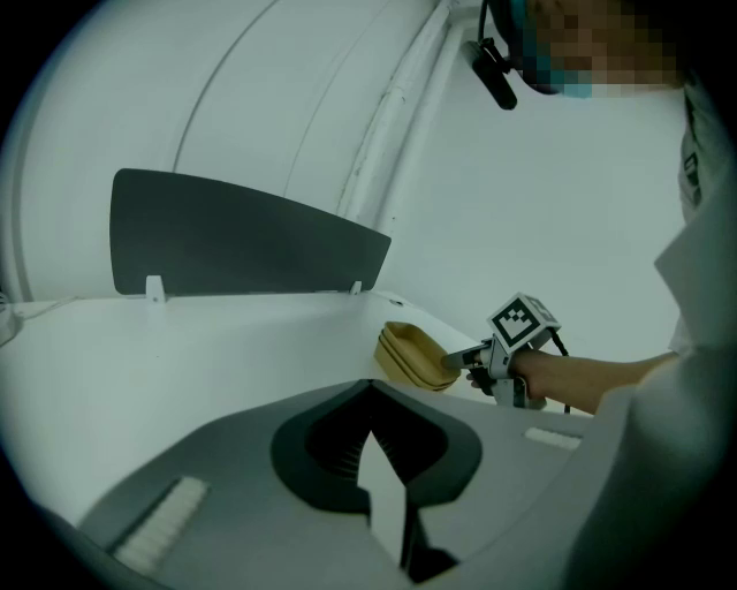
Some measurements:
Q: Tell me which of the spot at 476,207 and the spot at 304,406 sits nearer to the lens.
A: The spot at 304,406 is closer.
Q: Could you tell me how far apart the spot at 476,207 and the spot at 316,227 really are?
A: 67.2 cm or so.
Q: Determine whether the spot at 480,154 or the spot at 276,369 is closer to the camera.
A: Should be the spot at 276,369.
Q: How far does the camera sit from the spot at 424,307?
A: That's 82.2 cm.
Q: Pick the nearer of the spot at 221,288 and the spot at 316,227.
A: Should be the spot at 221,288.
